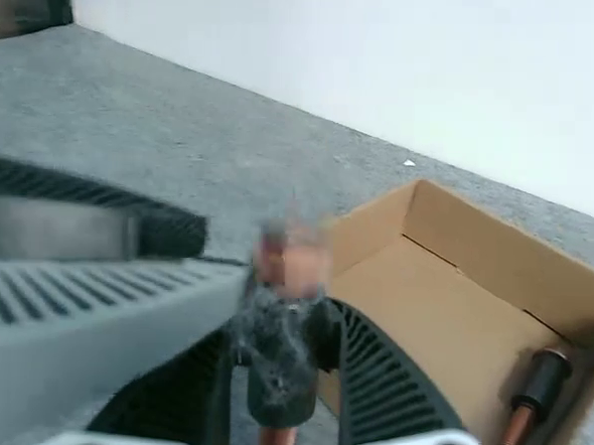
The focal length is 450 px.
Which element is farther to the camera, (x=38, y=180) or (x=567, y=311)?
(x=567, y=311)

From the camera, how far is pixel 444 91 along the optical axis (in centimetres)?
42.4

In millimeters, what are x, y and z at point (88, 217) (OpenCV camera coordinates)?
(-47, -1, 104)

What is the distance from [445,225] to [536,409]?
12.9 centimetres

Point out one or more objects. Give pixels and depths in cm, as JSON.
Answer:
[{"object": "black sleeve", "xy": [279, 362], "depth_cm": 10.5}]

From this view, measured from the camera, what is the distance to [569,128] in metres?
0.38

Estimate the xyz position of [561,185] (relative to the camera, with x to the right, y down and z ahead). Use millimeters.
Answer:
(239, -33, 404)

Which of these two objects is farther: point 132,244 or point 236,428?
point 236,428

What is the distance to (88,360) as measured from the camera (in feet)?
0.24

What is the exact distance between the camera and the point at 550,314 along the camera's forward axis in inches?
10.88

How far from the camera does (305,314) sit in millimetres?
106

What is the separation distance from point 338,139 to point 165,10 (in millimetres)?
293

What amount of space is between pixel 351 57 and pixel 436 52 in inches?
3.45

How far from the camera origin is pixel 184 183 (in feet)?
1.25

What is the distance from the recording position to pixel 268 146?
0.45 m

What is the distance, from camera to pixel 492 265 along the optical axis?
29.6 cm

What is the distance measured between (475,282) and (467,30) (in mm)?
224

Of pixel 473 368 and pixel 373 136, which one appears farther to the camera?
pixel 373 136
